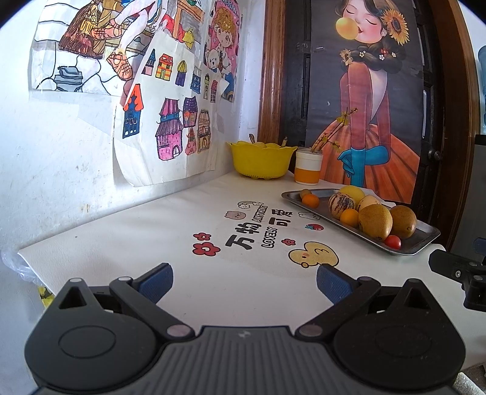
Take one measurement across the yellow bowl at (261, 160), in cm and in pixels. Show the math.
True size ≈ 16.1 cm
Opposite edges: (233, 158), (289, 162)
Size in the image = sqrt((289 - 233)^2 + (162 - 158)^2) = 56 px
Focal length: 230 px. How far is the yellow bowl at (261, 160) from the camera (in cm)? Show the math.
Depth = focal length * true size / size in the image = 230 * 16.1 / 56 = 66.1 cm
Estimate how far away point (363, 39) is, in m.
0.715
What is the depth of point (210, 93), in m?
0.495
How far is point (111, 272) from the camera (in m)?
0.155
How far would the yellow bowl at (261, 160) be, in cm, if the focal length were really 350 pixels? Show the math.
Depth = focal length * true size / size in the image = 350 * 16.1 / 56 = 100.6 cm
